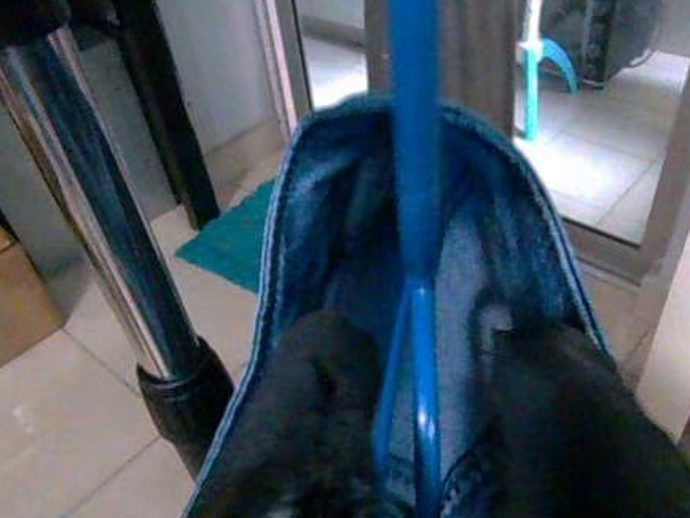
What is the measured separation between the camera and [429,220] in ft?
0.347

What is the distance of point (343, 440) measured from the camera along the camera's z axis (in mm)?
67

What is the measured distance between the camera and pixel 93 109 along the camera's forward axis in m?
0.183

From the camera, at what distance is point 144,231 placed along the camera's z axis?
0.205 metres

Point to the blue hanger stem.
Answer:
[411,141]

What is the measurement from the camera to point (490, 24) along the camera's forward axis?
33.74 inches

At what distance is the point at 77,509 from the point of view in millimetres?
991

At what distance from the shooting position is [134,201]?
0.649 feet
